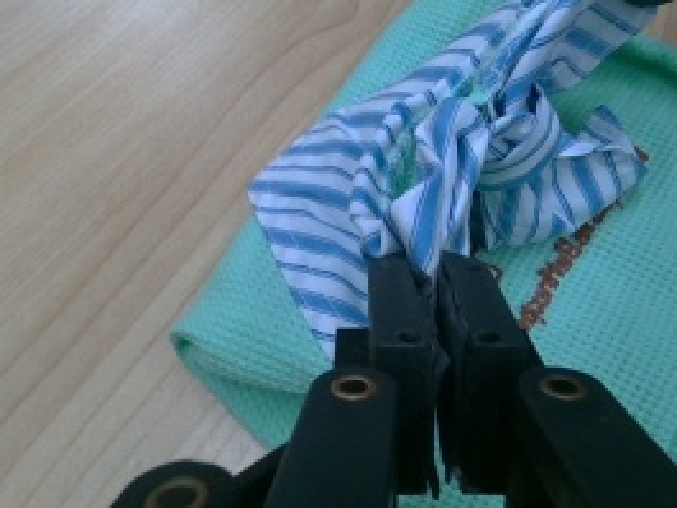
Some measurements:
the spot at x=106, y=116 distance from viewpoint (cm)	19.8
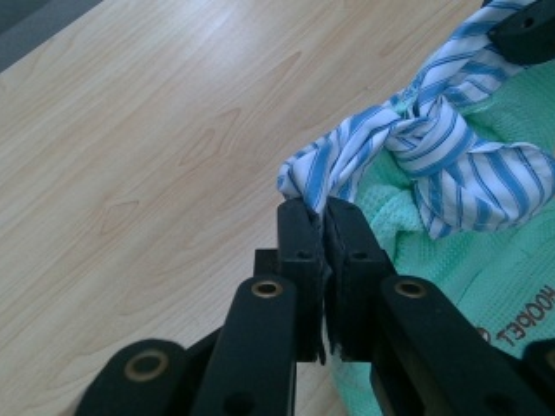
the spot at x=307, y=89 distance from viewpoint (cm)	28.2
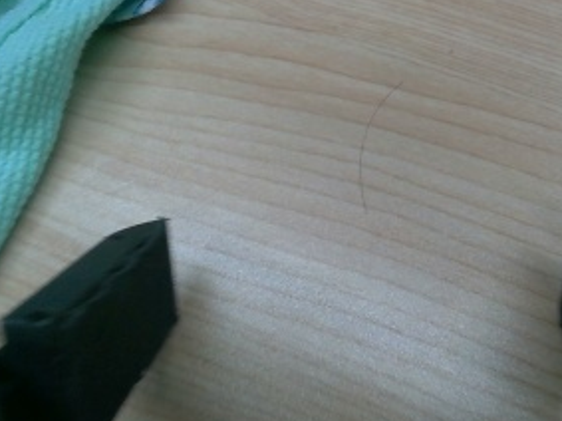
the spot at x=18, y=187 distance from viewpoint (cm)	11.3
